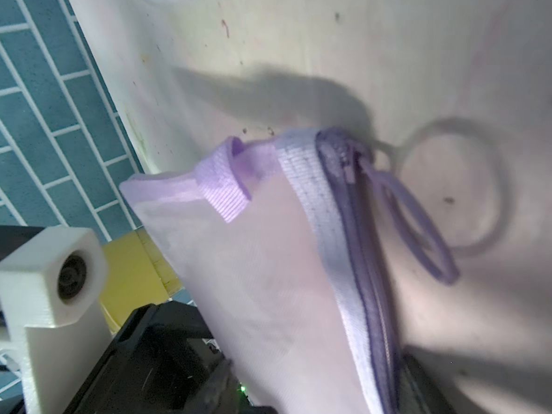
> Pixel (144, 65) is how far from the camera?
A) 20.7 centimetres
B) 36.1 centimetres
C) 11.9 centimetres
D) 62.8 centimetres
A
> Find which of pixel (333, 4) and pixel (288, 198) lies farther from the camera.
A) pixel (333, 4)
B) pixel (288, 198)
B
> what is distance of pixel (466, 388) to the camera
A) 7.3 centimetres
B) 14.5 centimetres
A
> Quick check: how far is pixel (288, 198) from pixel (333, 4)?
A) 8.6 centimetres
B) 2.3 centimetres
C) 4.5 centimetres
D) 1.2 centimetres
C
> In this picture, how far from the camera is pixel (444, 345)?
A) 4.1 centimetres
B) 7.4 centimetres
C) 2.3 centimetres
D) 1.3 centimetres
B
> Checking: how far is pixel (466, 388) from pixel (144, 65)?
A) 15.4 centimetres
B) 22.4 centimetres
B
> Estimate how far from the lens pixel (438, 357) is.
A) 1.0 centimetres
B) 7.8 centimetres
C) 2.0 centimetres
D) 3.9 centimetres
B
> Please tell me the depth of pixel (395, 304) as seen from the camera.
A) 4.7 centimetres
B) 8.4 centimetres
B
